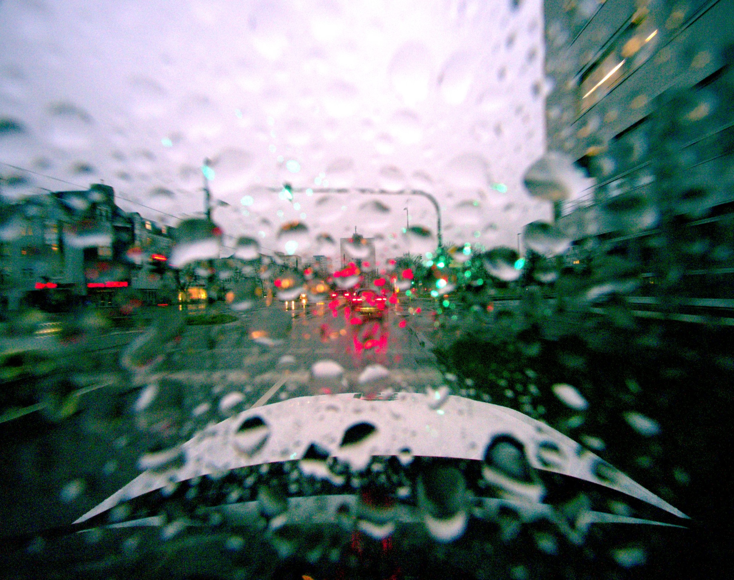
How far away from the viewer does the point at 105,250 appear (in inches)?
1718

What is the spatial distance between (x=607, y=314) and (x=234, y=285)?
79459 mm

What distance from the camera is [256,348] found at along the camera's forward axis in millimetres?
7258

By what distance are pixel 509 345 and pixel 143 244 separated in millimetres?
63736

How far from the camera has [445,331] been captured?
9.94 meters

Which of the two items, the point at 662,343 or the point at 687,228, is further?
the point at 687,228

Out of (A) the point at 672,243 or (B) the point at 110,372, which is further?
(A) the point at 672,243

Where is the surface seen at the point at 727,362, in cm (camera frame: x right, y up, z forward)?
(536, -111, 414)

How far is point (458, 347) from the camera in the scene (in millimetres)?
6429

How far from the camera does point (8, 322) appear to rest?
3838mm

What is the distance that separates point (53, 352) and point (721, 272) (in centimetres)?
1524

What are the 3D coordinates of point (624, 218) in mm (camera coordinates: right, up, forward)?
(9432, 2593, 10271)

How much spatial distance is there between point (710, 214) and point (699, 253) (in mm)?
1232

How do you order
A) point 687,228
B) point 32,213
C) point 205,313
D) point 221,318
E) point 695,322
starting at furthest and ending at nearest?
1. point 32,213
2. point 205,313
3. point 221,318
4. point 687,228
5. point 695,322

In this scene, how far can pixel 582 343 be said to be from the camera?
19.3 ft

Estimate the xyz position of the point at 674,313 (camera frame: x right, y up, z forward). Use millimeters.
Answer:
(9429, -763, 8565)

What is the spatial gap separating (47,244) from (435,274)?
193ft

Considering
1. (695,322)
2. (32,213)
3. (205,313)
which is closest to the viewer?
(695,322)

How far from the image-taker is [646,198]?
9480 mm

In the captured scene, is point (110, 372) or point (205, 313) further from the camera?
point (205, 313)

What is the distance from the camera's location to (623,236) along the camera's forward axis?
10.6m

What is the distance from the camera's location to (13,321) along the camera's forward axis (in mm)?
3897

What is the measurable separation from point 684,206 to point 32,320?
15398 millimetres
